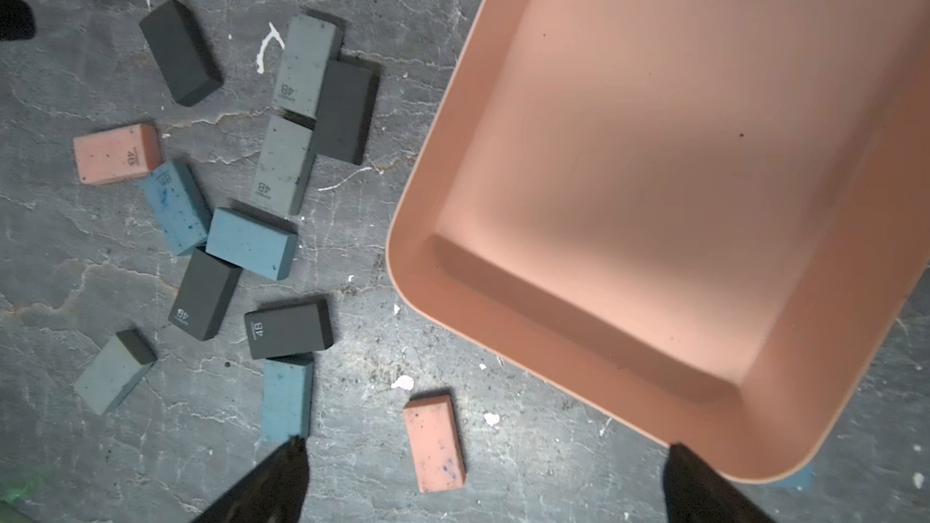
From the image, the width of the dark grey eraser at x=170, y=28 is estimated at 2.8 cm.
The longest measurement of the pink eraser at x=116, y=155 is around 4.7 cm.
